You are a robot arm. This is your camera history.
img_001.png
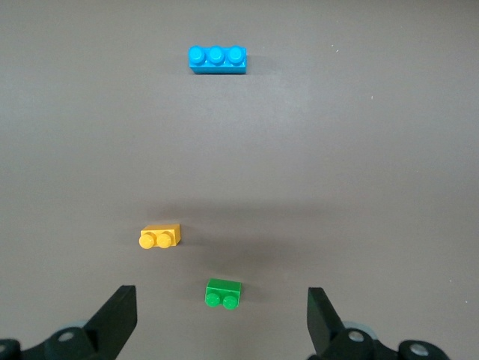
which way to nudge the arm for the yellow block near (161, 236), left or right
Left

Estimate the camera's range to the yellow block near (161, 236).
50.2 cm

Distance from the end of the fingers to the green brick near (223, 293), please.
38.9 cm

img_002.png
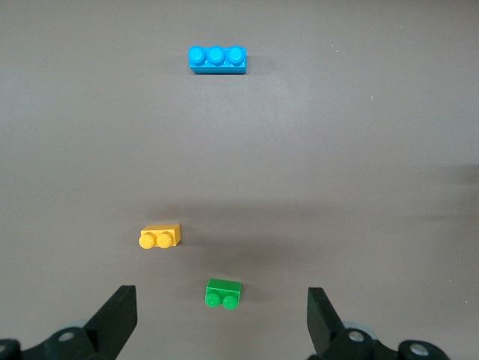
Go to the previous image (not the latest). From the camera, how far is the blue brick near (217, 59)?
46.3 cm

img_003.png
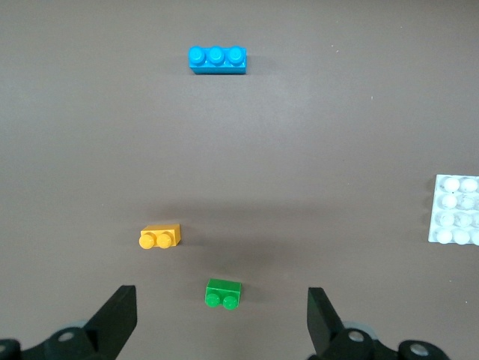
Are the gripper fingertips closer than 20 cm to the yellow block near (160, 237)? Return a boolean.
False

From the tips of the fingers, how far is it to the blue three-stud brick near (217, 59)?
39.7 cm

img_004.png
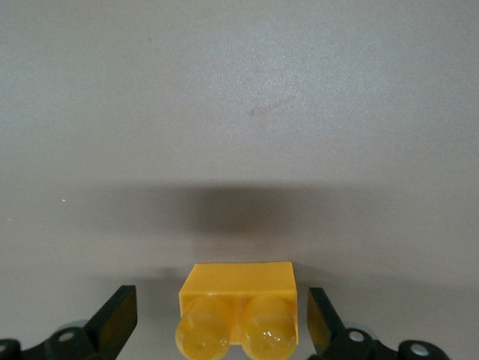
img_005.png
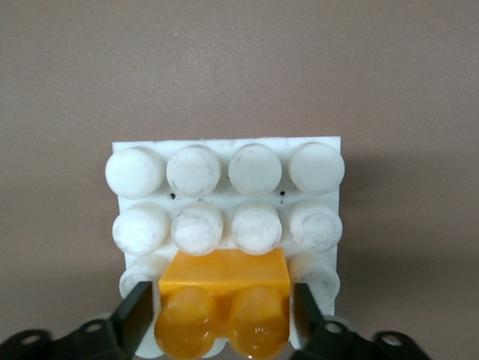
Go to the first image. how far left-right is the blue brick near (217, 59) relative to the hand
2.9 cm left

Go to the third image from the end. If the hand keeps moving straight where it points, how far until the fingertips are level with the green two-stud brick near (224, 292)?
35.0 cm

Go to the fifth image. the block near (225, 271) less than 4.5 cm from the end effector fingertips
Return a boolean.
True

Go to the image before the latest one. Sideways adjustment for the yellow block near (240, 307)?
0.9 cm right

